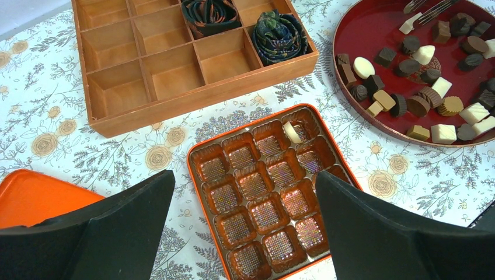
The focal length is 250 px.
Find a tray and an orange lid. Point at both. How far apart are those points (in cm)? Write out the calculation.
Tray: pixel (253, 170), depth ~ 34.4 cm
Orange lid: pixel (38, 198), depth ~ 35.2 cm
Gap across the image ~ 30.7 cm
Depth gap = 35.2 - 34.4 = 0.8 cm
Straight-line distance = sqrt(gap across the image**2 + depth gap**2) = sqrt(30.7**2 + 0.8**2) = 30.7 cm
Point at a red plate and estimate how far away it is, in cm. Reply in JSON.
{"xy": [368, 32], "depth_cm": 44.3}
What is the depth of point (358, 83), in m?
0.402
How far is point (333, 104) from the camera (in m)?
0.398
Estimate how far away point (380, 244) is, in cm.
7.8
